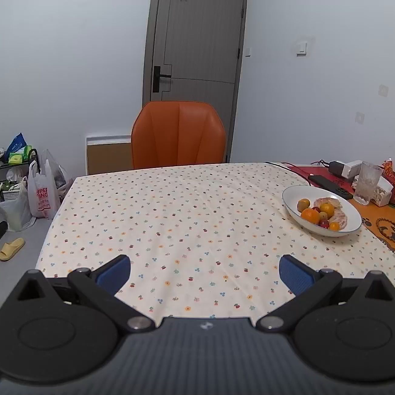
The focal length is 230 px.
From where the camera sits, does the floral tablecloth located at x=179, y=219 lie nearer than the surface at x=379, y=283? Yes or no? no
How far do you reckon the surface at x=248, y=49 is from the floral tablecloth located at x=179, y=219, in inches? around 76.0 in
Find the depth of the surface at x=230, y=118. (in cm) around 212.5 cm
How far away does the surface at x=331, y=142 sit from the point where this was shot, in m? around 1.073 m
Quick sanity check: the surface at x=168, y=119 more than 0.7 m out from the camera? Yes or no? yes
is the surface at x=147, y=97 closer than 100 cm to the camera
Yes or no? no
